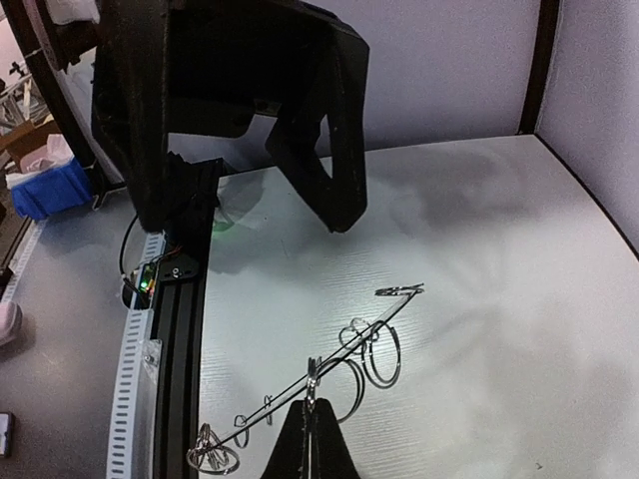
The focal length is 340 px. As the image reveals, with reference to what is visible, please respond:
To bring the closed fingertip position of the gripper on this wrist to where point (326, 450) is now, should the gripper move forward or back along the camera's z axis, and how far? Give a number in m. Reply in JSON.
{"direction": "back", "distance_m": 0.028}

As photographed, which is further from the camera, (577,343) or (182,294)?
(182,294)

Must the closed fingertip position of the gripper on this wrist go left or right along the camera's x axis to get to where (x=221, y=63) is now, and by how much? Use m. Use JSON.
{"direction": "left", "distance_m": 0.035}

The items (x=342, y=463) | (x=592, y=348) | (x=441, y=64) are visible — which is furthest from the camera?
(x=441, y=64)

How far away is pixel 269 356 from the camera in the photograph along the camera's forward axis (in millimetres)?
398

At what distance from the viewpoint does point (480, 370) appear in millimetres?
343

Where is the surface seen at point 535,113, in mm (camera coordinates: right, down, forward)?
(532, -299, 648)

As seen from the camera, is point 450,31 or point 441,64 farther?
point 441,64

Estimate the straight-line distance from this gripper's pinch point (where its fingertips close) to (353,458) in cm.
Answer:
27.7

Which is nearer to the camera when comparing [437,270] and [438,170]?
[437,270]

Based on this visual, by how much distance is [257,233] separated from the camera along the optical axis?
0.540 metres

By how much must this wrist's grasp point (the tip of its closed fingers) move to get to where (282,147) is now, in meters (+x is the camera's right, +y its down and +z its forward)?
(-0.013, -0.094, 0.058)

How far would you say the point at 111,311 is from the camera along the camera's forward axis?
469mm

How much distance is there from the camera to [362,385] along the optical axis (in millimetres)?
357

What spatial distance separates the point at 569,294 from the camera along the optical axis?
380 millimetres

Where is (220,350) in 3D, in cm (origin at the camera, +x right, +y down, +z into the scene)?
(-11.5, 14.1, 41.1)

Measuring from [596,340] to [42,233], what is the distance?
1.070m

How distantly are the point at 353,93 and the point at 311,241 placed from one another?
0.397 m

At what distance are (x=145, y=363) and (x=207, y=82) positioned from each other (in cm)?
40.5

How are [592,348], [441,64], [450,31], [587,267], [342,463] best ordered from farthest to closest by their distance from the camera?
[441,64] > [450,31] > [587,267] > [592,348] > [342,463]

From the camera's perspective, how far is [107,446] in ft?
1.070

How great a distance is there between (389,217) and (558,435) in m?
0.393

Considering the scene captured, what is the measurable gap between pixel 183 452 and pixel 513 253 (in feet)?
1.685

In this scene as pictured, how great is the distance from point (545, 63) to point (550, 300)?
0.539 metres

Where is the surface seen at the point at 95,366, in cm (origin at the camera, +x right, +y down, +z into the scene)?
(-31.2, 18.4, 40.5)

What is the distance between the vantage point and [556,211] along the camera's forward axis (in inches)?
19.10

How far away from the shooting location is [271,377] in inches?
14.92
